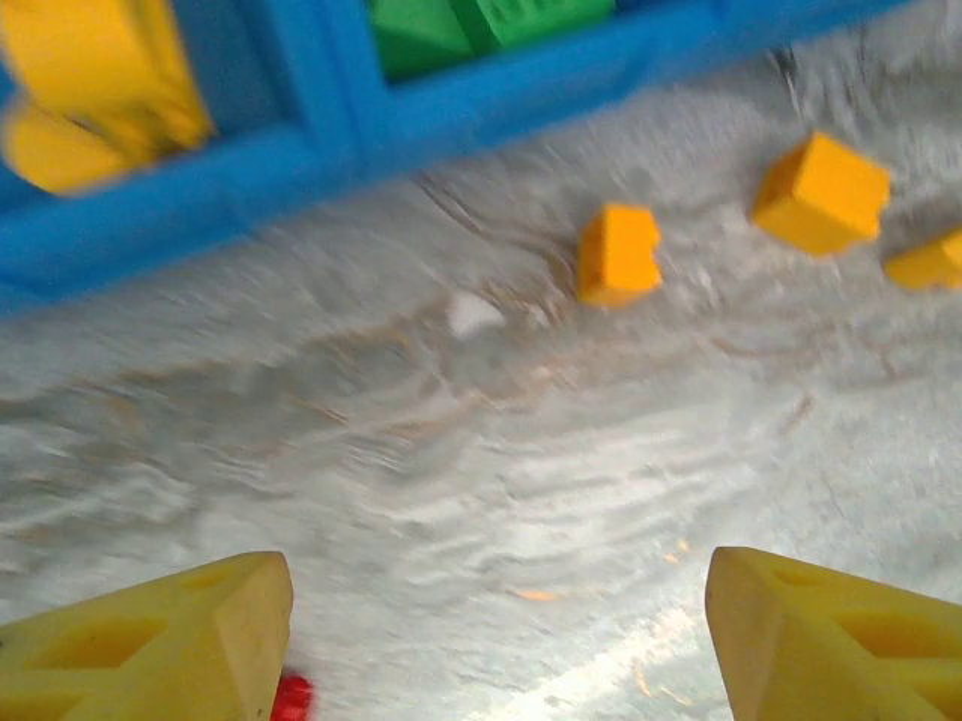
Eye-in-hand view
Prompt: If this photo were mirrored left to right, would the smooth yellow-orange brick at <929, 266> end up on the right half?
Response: No

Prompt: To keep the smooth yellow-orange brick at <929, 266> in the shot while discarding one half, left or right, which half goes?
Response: Left

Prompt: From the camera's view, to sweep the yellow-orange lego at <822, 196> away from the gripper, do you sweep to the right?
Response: Yes

